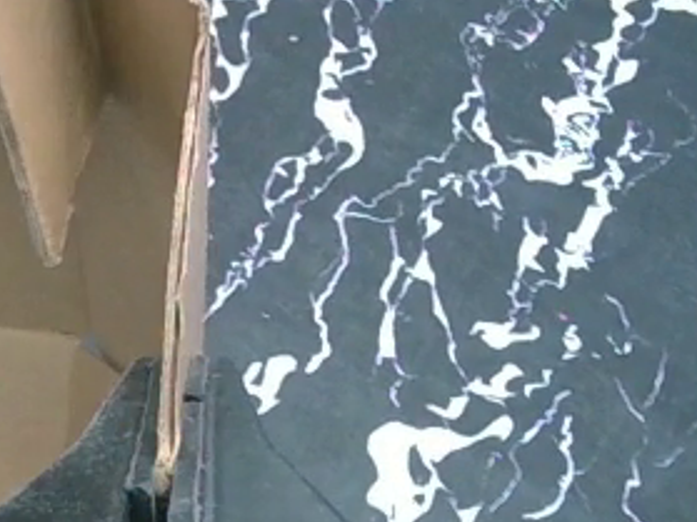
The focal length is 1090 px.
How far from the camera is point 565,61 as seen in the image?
458mm

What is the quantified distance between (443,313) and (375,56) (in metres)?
0.118

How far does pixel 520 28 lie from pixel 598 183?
8.0 cm

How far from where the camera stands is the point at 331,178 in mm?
403

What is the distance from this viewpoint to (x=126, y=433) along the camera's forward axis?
4.29 inches

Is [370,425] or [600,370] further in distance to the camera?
[600,370]

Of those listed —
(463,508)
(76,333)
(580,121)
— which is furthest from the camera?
(580,121)

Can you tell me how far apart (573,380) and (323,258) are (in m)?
0.095

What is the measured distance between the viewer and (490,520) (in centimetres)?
34.6

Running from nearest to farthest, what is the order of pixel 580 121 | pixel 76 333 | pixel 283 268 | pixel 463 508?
pixel 76 333 → pixel 463 508 → pixel 283 268 → pixel 580 121

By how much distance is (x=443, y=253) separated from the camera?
1.299 feet

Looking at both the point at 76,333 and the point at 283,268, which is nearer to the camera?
the point at 76,333

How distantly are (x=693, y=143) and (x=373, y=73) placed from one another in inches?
5.13

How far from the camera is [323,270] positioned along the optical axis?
15.03 inches

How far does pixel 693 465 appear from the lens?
0.370 metres

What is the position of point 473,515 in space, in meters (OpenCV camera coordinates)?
(0.038, 0.080, 0.345)

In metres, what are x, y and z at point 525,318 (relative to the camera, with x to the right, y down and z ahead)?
(0.061, 0.020, 0.388)

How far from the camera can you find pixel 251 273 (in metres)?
0.375

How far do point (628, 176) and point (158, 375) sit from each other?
33.2 cm

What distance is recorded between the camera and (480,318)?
1.261 feet

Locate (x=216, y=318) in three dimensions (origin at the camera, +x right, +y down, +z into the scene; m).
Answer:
(-0.045, 0.019, 0.364)

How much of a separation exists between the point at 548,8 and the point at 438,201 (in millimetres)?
120
